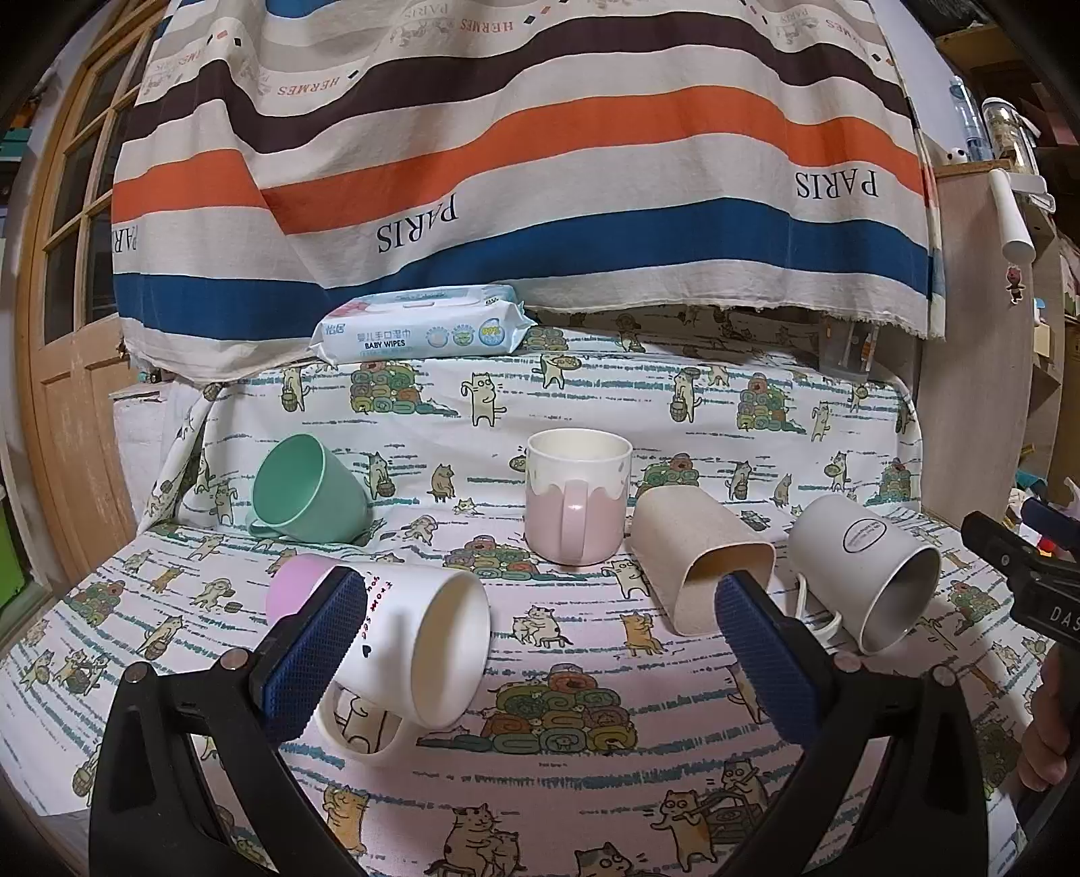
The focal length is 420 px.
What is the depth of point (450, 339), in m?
0.367
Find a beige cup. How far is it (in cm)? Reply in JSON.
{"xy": [688, 540], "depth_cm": 23.7}
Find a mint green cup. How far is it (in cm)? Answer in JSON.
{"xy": [302, 488], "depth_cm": 35.0}
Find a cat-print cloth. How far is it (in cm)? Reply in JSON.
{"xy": [613, 744], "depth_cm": 16.2}
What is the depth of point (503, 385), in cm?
37.9
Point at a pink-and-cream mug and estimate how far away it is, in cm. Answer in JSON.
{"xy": [575, 470], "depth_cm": 28.9}
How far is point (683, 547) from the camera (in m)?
0.235
